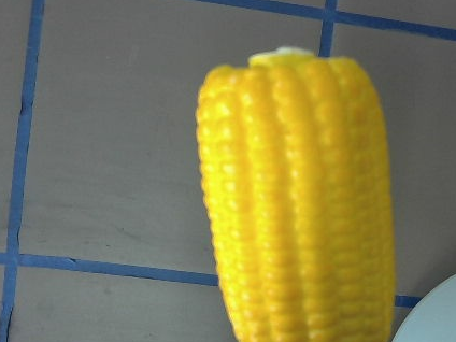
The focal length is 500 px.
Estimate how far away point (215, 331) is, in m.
0.43
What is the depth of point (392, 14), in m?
0.43
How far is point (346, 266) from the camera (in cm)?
11.8
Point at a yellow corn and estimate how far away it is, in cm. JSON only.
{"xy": [297, 250], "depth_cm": 11.6}
